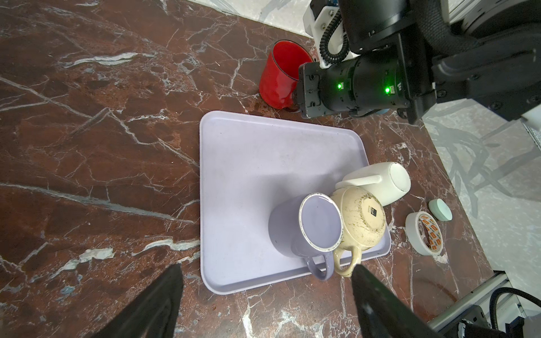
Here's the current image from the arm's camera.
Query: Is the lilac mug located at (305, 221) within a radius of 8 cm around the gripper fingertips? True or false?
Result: False
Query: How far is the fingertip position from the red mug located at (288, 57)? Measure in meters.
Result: 0.379 m
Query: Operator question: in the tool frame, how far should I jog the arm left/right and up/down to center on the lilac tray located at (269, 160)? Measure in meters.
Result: Right 0.004 m, down 0.061 m
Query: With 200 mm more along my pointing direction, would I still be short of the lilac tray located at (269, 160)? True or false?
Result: True
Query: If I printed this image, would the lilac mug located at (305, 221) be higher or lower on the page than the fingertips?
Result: Higher
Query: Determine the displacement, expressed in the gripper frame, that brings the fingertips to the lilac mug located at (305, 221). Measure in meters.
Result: Right 0.049 m, down 0.083 m, forward 0.133 m
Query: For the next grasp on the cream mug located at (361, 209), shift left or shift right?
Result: Right
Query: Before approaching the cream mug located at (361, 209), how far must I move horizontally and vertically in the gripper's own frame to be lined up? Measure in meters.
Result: Right 0.144 m, down 0.096 m
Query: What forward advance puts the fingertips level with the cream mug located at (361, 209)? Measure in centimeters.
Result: 17.1 cm
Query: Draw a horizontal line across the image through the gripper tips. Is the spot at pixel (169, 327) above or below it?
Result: Below
